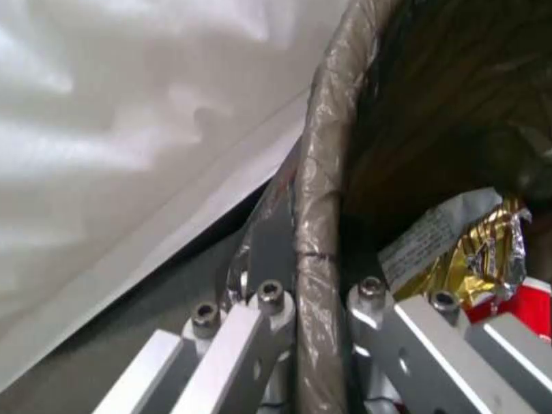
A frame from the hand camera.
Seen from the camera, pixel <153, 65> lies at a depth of 217 millimeters.
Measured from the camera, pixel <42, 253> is 239 millimeters away.
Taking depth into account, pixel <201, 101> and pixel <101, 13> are 75 millimeters apart.
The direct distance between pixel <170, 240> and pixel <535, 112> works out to 263 millimeters.
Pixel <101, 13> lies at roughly 193 millimeters from the camera.
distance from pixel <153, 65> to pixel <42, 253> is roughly 132 millimeters
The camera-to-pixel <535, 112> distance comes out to 207 millimeters.
